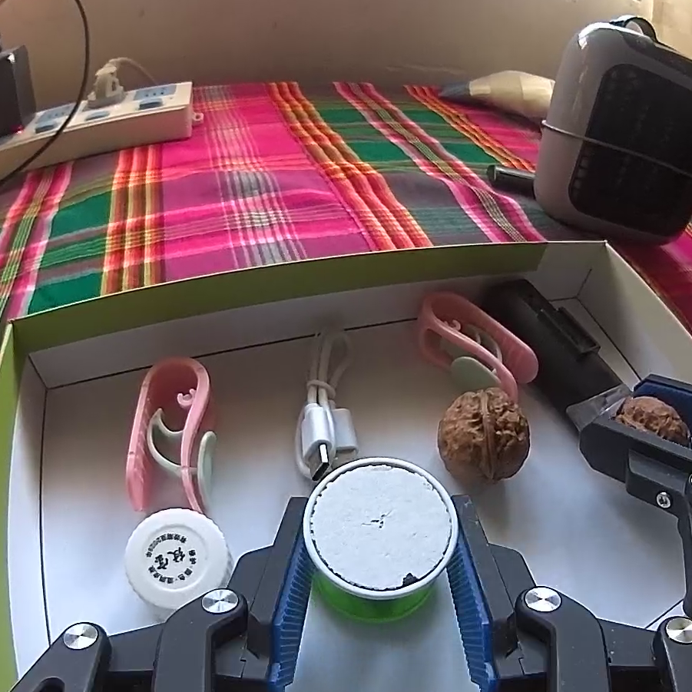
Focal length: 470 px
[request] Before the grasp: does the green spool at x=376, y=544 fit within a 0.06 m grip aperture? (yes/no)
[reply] Yes
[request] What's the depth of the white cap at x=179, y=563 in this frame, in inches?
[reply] ~3.9 in
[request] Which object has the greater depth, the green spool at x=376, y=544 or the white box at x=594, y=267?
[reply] The white box
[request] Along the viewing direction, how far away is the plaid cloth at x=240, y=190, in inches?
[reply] ~9.3 in
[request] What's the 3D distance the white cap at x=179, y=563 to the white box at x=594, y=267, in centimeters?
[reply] ~20.3 cm
